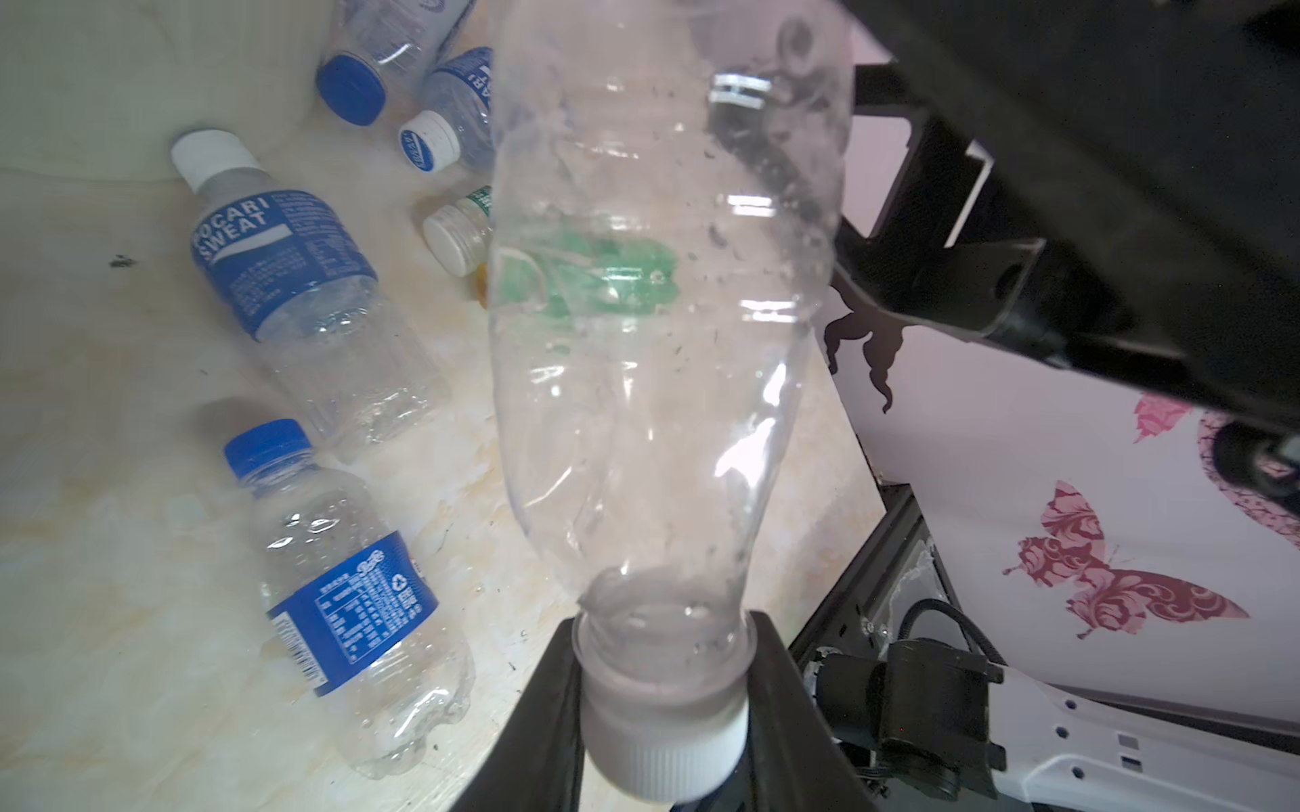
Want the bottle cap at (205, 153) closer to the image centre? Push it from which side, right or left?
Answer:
left
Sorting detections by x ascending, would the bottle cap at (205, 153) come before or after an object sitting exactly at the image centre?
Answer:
before
